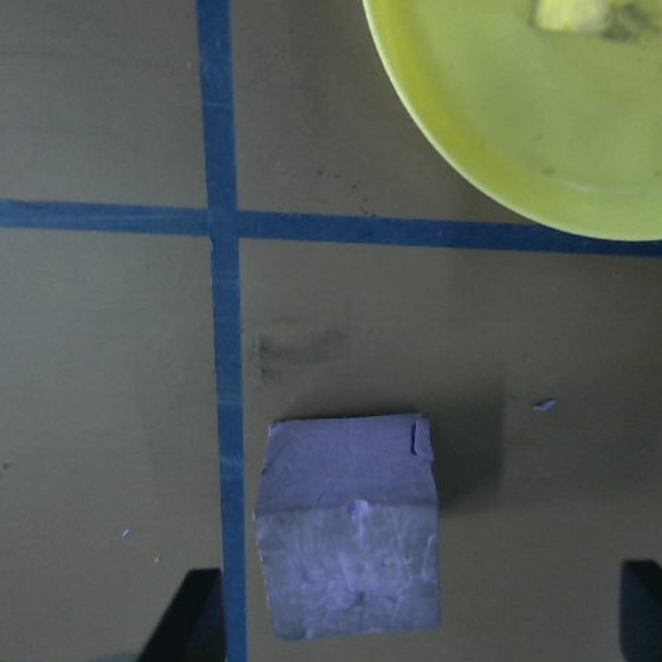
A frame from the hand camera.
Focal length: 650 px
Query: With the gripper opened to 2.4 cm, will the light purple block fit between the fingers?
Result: No
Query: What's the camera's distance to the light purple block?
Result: 21.3 cm
